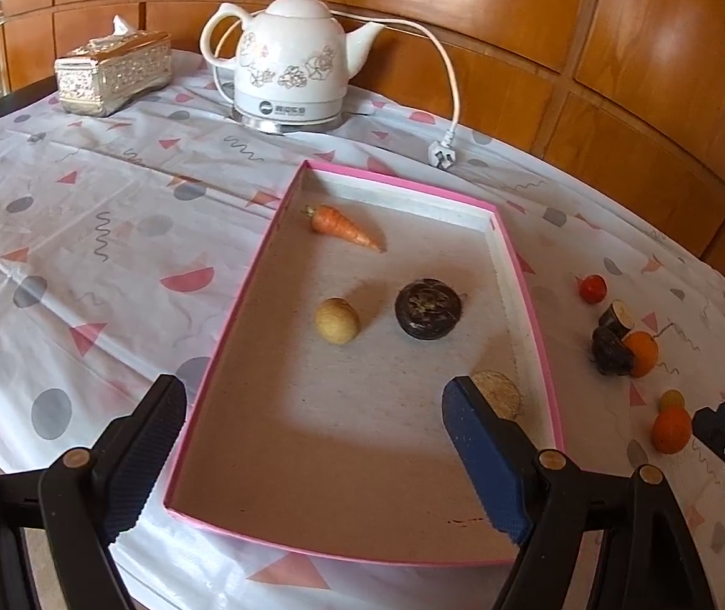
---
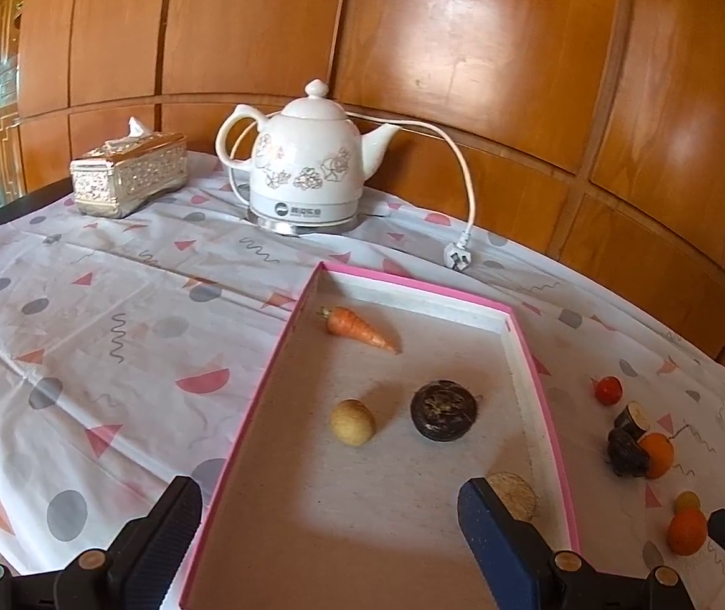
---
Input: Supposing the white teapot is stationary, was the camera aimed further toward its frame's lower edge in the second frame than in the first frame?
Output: No
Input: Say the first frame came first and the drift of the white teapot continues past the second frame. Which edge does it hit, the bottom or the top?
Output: The bottom
